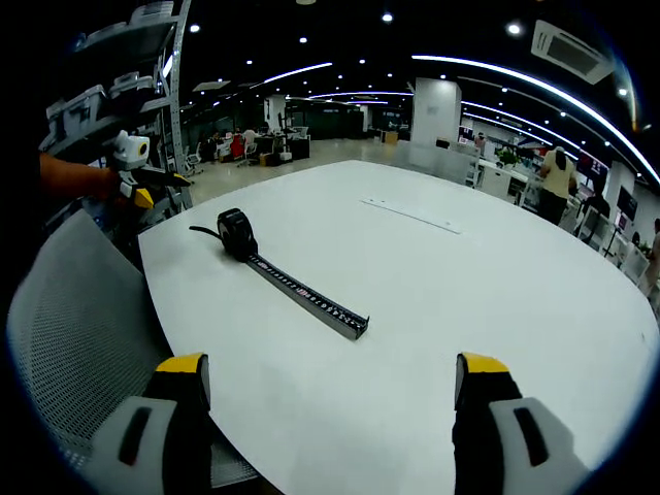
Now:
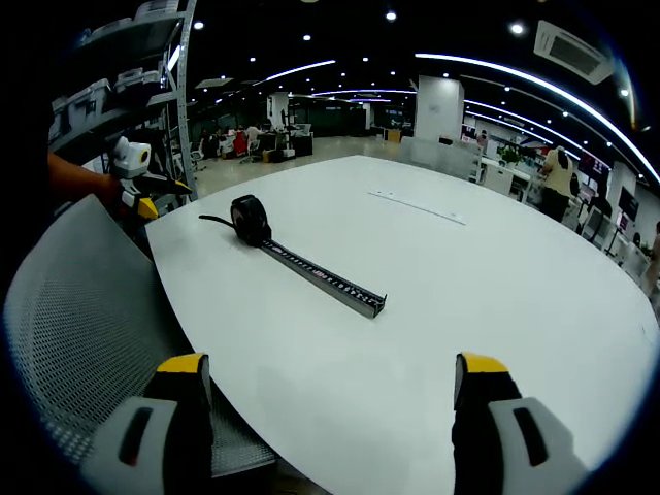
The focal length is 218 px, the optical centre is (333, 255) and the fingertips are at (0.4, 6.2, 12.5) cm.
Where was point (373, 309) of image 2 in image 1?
[355, 331]
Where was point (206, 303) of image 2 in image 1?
[192, 320]
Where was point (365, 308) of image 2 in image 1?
[347, 330]
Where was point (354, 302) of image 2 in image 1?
[336, 323]
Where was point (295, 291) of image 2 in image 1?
[279, 310]
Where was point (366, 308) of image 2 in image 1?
[348, 330]
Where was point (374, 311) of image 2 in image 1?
[356, 333]
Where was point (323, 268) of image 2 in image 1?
[307, 286]
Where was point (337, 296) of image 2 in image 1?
[320, 316]
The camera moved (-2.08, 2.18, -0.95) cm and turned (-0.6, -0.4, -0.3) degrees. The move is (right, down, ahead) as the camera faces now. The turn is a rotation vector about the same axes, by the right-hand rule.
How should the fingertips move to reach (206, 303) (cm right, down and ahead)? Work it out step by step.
In image 1: (192, 320)
Lens distortion: too large to triangulate
Depth by eye ≈ 27.1 cm
Right of the camera ≈ -18.2 cm
Down from the camera ≈ 7.0 cm
From the fingertips = (right, down, depth) - fingertips = (-18.2, 7.0, 27.1) - (0.4, 6.2, 12.5) = (-18.6, 0.8, 14.6) cm
Between the fingers? no
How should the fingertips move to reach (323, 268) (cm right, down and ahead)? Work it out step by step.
In image 1: (307, 286)
Lens distortion: small
Corrected for the turn = (307, 286) rotated by (0.6, 0.4, 0.3) degrees = (308, 284)
Disparity in y = 284 - 268 = 16 px
Pixels from centre = 284 - 255 = 29 px
Depth = (focal length * move down - pixels from centre * move ahead) / disparity = (218 * 2.18 - 29 * (-0.95)) / 16 = (475.24 - (-27.55)) / 16 = 502.79 / 16 = 31.4 cm
Right of the camera = (x - centre x) * depth / focal length = (323 - 333) * 31.4 / 218 = -1.4 cm
Down from the camera = (y - centre y) * depth / focal length = (268 - 255) * 31.4 / 218 = 1.9 cm
From the fingertips = (right, down, depth) - fingertips = (-1.4, 1.9, 31.4) - (0.4, 6.2, 12.5) = (-1.8, -4.3, 18.9) cm
Between the fingers? no
